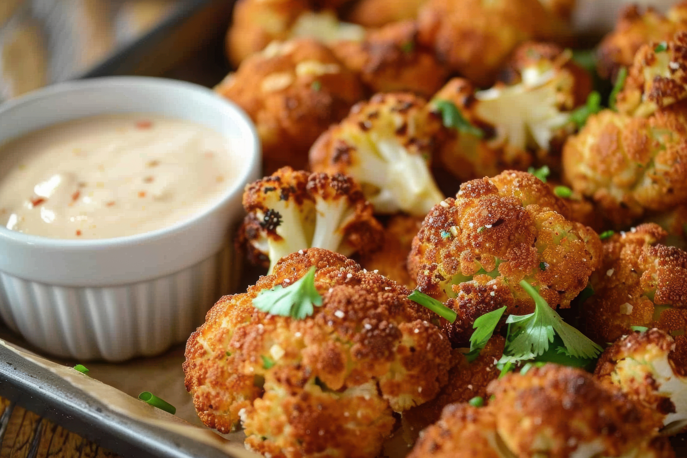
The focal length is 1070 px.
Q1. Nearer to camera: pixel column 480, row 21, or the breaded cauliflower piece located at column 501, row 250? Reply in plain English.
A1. The breaded cauliflower piece located at column 501, row 250, I think.

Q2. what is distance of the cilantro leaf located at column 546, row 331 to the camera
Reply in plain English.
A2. It's about 26.6 cm away.

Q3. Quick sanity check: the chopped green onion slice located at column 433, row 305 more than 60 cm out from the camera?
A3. No

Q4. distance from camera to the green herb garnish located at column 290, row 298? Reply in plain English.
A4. 26.3 cm from the camera.

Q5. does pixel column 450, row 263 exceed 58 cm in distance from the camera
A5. No

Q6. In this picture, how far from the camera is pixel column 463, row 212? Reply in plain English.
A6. Around 28.4 cm.

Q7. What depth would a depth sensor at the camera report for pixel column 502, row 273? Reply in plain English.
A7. The camera is 27.4 cm from pixel column 502, row 273.

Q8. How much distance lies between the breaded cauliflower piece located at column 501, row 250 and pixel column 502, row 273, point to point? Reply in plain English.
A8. Just about 0.6 cm.

